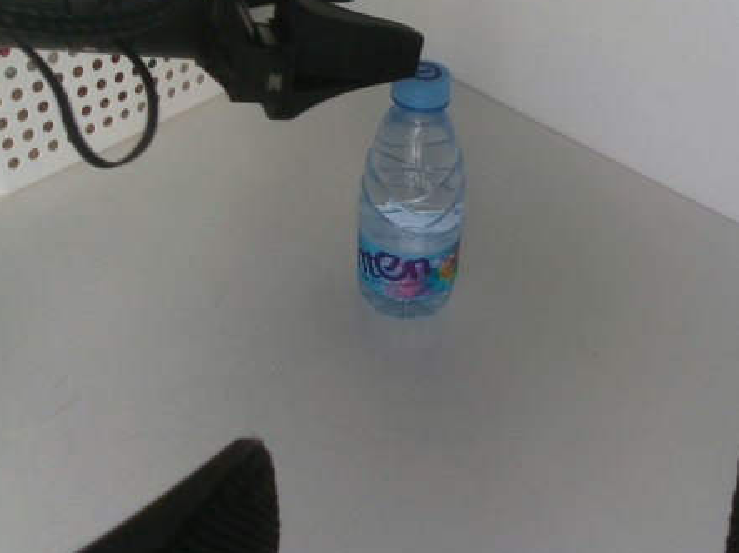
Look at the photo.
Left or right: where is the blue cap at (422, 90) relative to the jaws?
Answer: Left.
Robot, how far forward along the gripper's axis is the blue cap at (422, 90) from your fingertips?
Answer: 31.2 centimetres.
